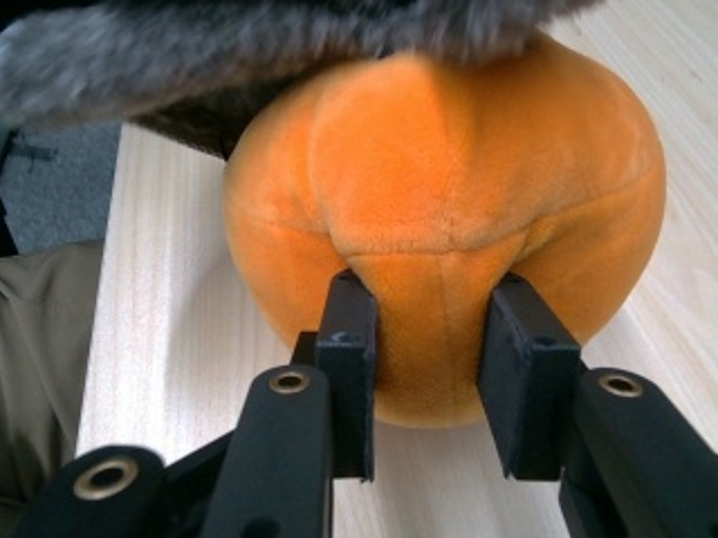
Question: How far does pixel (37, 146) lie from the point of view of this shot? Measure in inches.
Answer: 46.1

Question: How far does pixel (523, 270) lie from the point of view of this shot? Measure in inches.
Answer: 3.6

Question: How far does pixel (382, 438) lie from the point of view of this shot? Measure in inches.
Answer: 6.3

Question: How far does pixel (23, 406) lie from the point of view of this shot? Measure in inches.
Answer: 9.9

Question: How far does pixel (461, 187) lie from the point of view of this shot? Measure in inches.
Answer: 3.1

